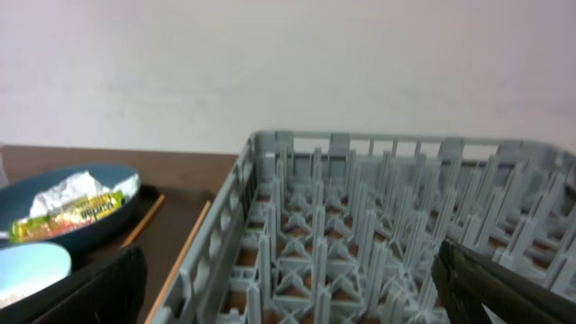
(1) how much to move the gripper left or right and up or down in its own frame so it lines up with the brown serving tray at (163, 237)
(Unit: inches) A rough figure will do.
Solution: It's 7 in to the left and 7 in down in the gripper's frame.
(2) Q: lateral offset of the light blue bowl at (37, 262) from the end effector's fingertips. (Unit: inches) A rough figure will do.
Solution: 10 in to the left or so.
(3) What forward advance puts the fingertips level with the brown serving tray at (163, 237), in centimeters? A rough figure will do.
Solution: 25 cm in the pointing direction.
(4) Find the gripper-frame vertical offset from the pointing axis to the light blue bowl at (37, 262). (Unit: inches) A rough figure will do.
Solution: The up/down offset of the light blue bowl at (37, 262) from the tool axis, in gripper coordinates, is 6 in down.
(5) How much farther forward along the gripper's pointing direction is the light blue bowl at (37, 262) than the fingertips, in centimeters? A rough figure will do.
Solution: It's 16 cm.
